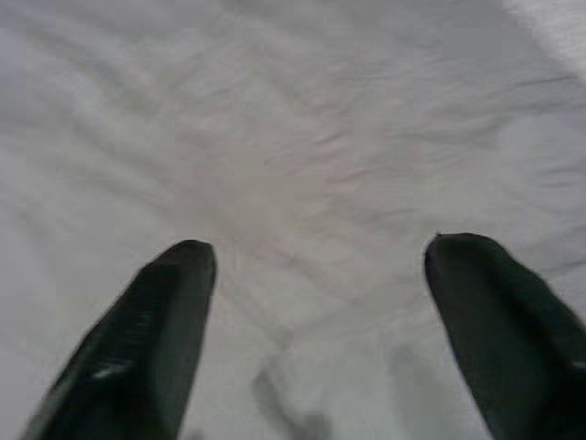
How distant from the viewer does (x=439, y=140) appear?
1.341ft

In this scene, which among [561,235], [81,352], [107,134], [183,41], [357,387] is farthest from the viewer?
[183,41]

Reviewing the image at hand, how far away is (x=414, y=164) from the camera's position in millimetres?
393

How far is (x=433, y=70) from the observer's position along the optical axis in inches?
18.54

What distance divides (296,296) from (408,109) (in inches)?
10.45

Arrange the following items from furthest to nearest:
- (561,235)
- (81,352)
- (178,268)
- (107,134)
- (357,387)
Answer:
1. (107,134)
2. (561,235)
3. (357,387)
4. (178,268)
5. (81,352)

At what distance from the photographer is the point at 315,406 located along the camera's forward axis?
257mm

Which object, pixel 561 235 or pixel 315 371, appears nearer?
pixel 315 371

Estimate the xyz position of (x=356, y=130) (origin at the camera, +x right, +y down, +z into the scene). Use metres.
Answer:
(0.072, -0.100, 0.420)

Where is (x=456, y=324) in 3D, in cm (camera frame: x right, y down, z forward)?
(3.6, 2.3, 8.2)

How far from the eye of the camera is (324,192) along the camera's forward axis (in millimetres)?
375

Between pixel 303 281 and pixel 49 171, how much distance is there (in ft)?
0.90

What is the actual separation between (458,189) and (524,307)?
33.4 centimetres

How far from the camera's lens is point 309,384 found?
0.874 ft

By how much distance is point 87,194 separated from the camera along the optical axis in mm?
360

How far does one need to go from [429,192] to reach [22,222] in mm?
385

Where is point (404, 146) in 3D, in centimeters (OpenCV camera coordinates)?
(12.1, -8.0, 40.6)

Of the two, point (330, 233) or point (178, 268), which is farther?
point (330, 233)

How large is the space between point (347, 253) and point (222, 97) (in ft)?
0.80

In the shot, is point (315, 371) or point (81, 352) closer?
point (81, 352)

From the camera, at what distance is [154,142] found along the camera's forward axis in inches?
15.75

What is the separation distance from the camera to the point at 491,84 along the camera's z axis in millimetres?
456
